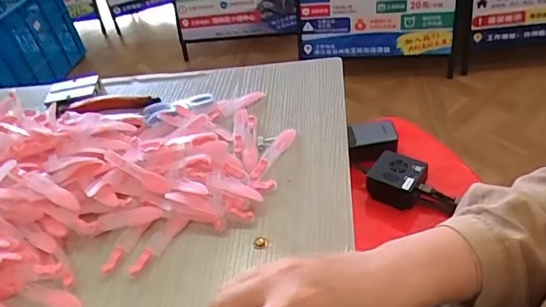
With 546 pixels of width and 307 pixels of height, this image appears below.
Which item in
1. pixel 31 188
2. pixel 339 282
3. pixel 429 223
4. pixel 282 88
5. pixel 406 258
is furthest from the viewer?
pixel 429 223

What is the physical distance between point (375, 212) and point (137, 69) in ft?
6.792

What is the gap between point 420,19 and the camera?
2.317 m

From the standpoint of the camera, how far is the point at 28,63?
6.606 feet

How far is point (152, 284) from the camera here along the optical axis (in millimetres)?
341

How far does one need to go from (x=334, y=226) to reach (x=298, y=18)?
201.4 cm

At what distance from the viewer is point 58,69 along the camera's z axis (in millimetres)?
2132

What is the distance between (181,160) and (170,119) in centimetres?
7.2

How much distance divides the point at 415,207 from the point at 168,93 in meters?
0.425

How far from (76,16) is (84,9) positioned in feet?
0.365

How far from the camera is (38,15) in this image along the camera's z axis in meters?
2.068

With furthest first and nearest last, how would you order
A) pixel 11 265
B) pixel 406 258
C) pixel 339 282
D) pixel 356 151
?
1. pixel 356 151
2. pixel 11 265
3. pixel 406 258
4. pixel 339 282

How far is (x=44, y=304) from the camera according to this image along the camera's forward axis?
0.340 meters

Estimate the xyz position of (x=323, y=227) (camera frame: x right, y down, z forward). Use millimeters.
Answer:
(41, 60, 353)

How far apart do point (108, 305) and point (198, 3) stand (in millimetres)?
2452

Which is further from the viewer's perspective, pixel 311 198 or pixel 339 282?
pixel 311 198

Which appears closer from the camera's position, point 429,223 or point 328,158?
point 328,158

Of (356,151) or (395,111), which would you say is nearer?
(356,151)

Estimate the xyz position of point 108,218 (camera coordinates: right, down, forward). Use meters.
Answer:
(-0.143, 0.056, 0.378)

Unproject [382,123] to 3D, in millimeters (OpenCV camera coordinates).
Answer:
(199, -54, 790)

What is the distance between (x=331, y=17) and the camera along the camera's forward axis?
2.247 m

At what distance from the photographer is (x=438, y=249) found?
288 millimetres

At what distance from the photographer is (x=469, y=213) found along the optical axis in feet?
1.079
